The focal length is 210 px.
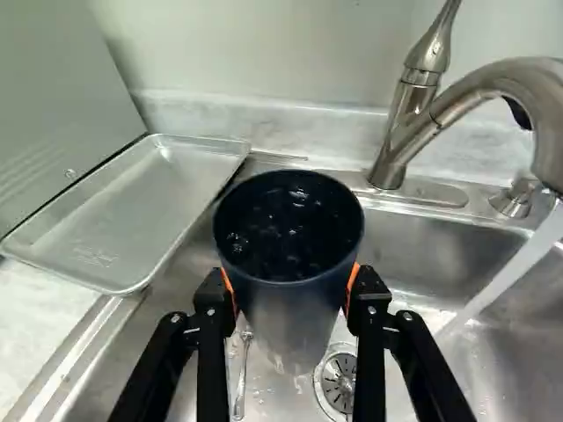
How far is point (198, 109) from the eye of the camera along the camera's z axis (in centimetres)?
41.9

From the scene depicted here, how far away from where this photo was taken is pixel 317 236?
142 mm

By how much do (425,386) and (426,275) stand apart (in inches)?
12.95

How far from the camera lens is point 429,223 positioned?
0.31 meters

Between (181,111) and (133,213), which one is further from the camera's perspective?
(181,111)

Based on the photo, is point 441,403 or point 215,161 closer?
point 441,403

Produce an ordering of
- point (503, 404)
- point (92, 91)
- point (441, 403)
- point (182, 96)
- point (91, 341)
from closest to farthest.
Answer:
point (441, 403) → point (91, 341) → point (503, 404) → point (92, 91) → point (182, 96)

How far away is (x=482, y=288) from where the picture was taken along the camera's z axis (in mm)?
337

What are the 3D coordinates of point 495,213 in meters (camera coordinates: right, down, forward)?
(0.302, -0.009, 0.301)

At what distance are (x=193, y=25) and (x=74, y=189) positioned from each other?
33.0 cm

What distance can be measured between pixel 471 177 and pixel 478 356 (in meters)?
0.30

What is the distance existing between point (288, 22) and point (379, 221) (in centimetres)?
33.6

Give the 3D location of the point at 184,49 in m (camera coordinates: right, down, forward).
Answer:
(-0.190, -0.308, 0.374)

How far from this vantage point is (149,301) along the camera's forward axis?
0.725ft

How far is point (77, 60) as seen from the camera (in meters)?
0.30

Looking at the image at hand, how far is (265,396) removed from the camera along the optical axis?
0.33 meters

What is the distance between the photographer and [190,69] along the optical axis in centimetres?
39.6
